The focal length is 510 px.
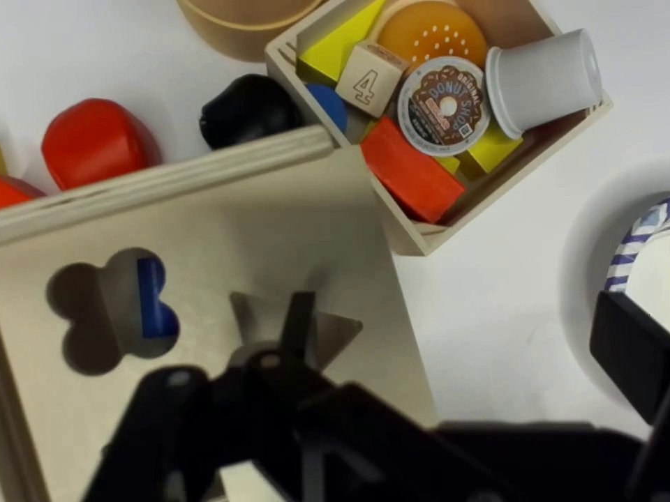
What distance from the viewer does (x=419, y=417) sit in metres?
0.180

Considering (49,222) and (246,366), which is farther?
(49,222)

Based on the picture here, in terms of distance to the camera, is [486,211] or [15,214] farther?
[486,211]

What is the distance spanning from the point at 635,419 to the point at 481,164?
0.671ft

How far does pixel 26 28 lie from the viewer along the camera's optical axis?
0.988ft

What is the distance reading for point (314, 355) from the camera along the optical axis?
5.70 inches

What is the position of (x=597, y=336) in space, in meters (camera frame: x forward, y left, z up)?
(0.152, -0.079, -0.026)

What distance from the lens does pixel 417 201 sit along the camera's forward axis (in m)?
0.272

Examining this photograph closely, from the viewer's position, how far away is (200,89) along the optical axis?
12.19 inches

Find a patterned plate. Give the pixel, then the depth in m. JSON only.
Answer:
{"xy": [635, 238], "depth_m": 0.296}

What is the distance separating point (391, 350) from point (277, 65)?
0.509 ft

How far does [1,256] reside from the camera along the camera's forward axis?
16.9 centimetres

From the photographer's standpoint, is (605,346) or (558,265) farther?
(558,265)

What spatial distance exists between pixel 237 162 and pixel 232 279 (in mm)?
39

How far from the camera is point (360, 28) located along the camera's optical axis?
287mm

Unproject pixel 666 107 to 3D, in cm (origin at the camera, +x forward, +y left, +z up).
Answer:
(33.7, -22.4, 9.7)

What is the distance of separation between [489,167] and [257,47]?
0.481 ft

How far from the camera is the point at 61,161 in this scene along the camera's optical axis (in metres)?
0.259
